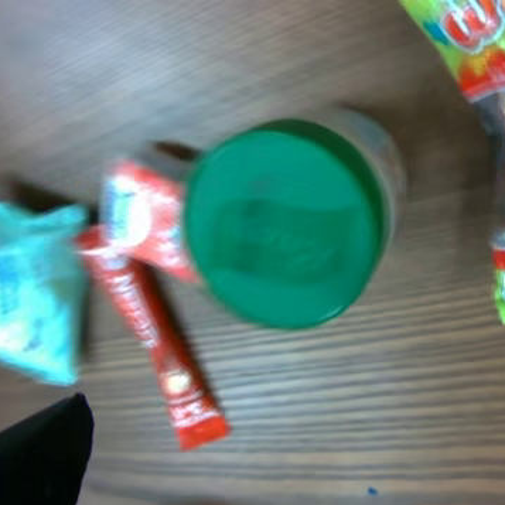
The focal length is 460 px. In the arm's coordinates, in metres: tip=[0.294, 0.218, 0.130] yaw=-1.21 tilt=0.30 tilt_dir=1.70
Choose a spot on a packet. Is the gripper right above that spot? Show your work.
Packet: at (12, 276)
Going straight down, the gripper lands at: (364, 303)
Gap right in the image: about -0.213 m
Gap up in the image: about -0.039 m, after correcting for the viewing angle (in raw pixels, the point is above the landing spot)
Image right, in the arm's axes = (cos(yaw), sin(yaw)) = (cos(-1.21), sin(-1.21)) = (0.353, -0.936)
Image up, in the arm's axes = (-sin(yaw), cos(yaw)) = (0.936, 0.353)
Move = gap right * image right + gap up * image up = -0.213 * (0.353, -0.936) + (-0.039) * (0.936, 0.353) = (-0.112, 0.186) m
Goal = tip + move = (0.294, 0.218) + (-0.112, 0.186) = (0.182, 0.404) m
Distance to move = sqrt((-0.112)^2 + 0.186^2) = 0.217 m
Lined up (within 0.02 m)? 0.217 >= 0.02, so no
